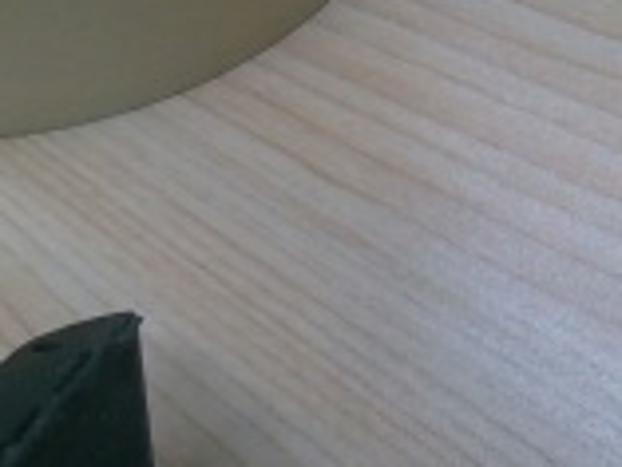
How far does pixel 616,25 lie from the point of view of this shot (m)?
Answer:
0.135 metres
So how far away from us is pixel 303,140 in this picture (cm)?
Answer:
12.9 centimetres
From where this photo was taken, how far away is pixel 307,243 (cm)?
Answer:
12.0 centimetres
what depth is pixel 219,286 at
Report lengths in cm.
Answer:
11.7 centimetres
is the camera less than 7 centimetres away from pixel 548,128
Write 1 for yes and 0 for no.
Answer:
0
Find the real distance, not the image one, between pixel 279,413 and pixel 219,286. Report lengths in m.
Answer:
0.020 metres
